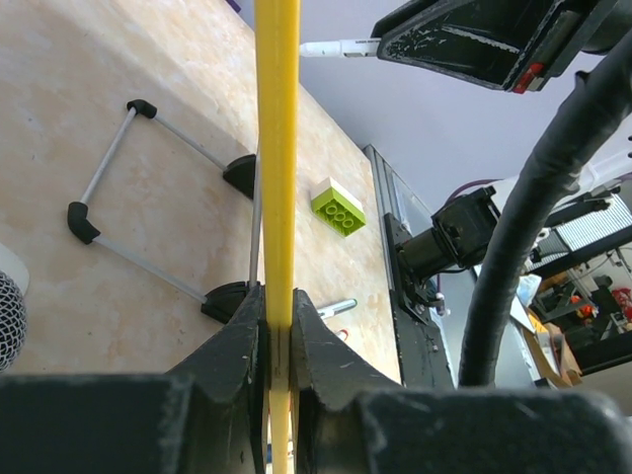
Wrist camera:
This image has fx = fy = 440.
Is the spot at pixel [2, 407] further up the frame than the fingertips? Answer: Nope.
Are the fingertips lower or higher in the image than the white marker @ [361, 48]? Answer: Lower.
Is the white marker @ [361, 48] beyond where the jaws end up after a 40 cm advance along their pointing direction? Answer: Nope.
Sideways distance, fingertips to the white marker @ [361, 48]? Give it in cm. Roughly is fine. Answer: Right: 5 cm.
